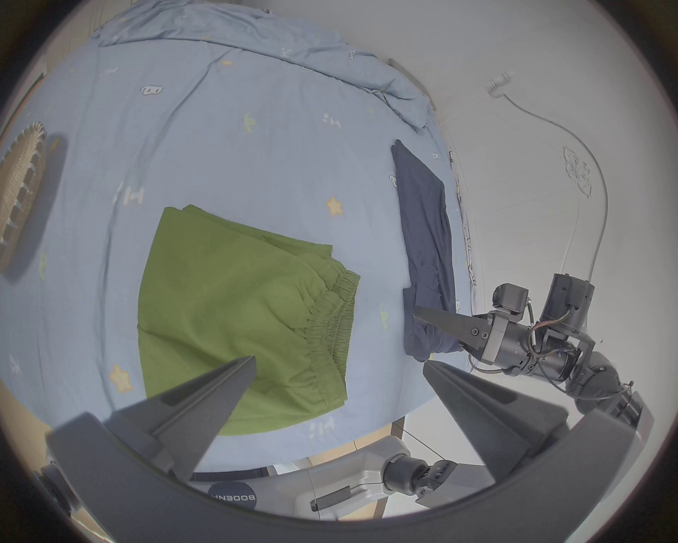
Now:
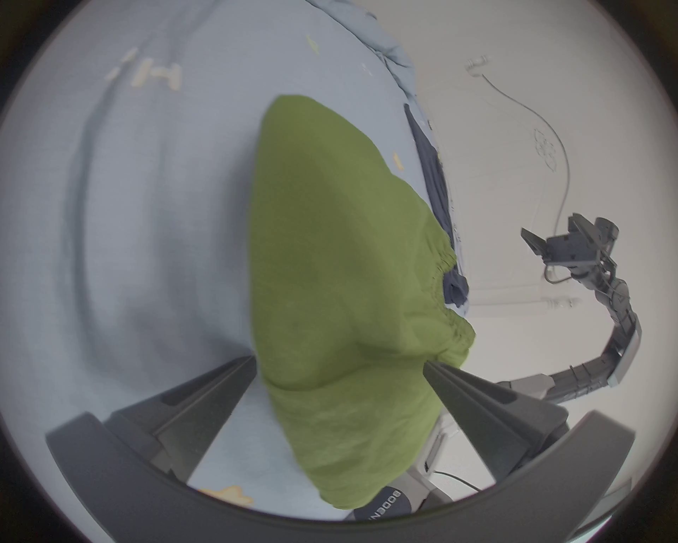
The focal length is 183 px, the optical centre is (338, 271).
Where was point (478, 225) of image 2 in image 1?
[499, 266]
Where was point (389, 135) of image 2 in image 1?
[329, 184]
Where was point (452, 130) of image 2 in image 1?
[475, 159]
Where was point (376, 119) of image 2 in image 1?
[310, 173]
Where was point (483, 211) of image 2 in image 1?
[505, 250]
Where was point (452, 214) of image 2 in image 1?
[468, 253]
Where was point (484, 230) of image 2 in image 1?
[505, 272]
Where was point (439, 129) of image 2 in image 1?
[462, 159]
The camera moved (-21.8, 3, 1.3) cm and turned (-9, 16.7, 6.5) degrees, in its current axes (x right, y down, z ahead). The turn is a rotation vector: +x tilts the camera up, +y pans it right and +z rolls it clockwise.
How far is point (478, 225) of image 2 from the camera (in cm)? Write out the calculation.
Match in image 1: (499, 266)
Lens distortion: too large to triangulate
Estimated depth: about 71.0 cm
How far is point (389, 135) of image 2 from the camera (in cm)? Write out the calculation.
Match in image 1: (329, 184)
Lens distortion: too large to triangulate
Estimated depth: about 26.9 cm
